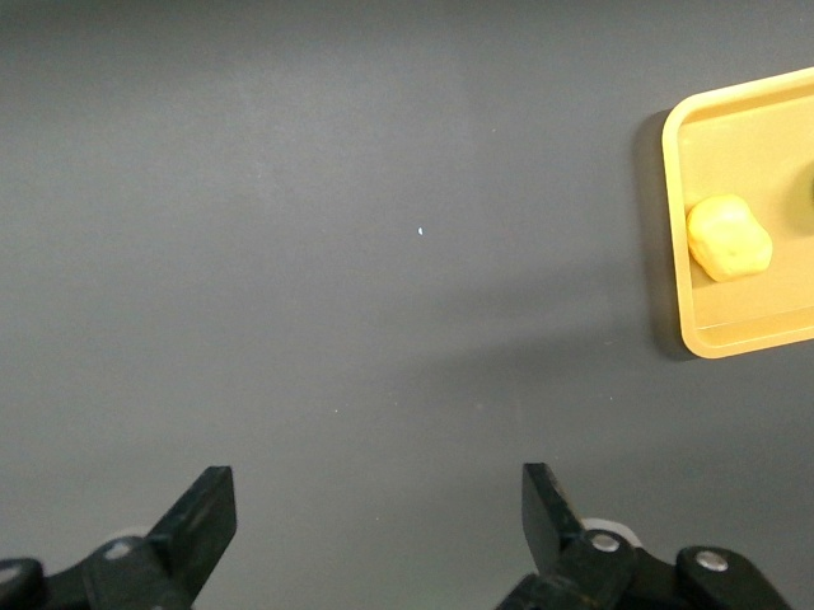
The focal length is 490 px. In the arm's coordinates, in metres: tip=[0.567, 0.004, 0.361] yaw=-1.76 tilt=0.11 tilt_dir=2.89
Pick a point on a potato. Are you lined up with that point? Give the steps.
Potato: pixel (729, 239)
Where the gripper would land: (403, 301)
Gap right in the image ≈ 0.309 m
Gap up in the image ≈ 0.064 m
Image right, in the arm's axes = (cos(yaw), sin(yaw)) = (cos(-1.76), sin(-1.76)) = (-0.188, -0.982)
Image up, in the arm's axes = (-sin(yaw), cos(yaw)) = (0.982, -0.188)
Move = gap right · image right + gap up · image up = 0.309 · (-0.188, -0.982) + 0.064 · (0.982, -0.188) = (0.005, -0.315) m
New position = tip + move = (0.567, 0.004) + (0.005, -0.315) = (0.572, -0.311) m
Length of the move = √(0.005² + (-0.315)²) = 0.315 m
Lined up (within 0.02 m)? 0.315 ≥ 0.02, so no
